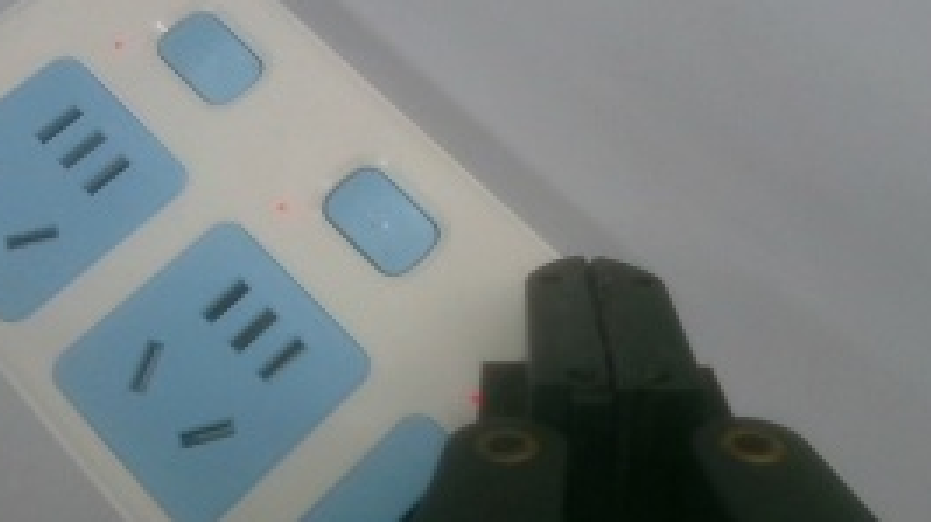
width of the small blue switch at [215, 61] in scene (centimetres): 1.1
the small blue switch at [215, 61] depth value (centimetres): 12.7
